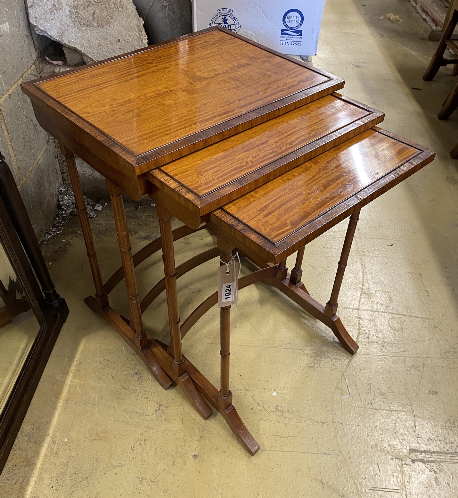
[request] Which one's further back, the spot at pixel column 381, row 371 or the auction tag at pixel column 227, row 285?
[reply] the spot at pixel column 381, row 371
[request] Please give distance of the string tie on tag at pixel column 227, row 268 from the slender table leg at pixel column 175, row 319. Give it in feet.
[reply] 0.7 ft
[request] The slender table leg at pixel column 175, row 319 — depth? Give it in feet.
[reply] 4.7 ft
[request] which is deeper the string tie on tag at pixel column 227, row 268 or the spot at pixel column 41, row 61
[reply] the spot at pixel column 41, row 61
[request] How far off is the rectangular tabletop at pixel column 174, row 97 from the auction tag at pixel column 227, row 285? Give it in feet.
[reply] 1.2 ft
